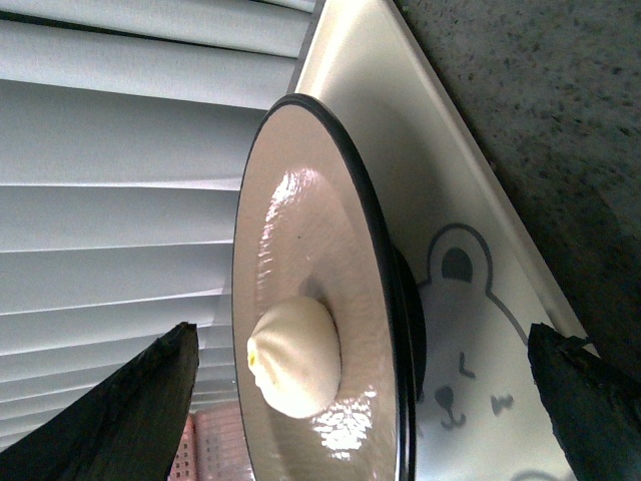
The distance between the camera and the point at x=572, y=352 comes out to 3.4 inches.
Looking at the bun at x=296, y=356 and the point at x=241, y=246, what sits nearer the lens is the bun at x=296, y=356.
In this image, the depth of the point at x=294, y=306 is roughly 7.7 inches.
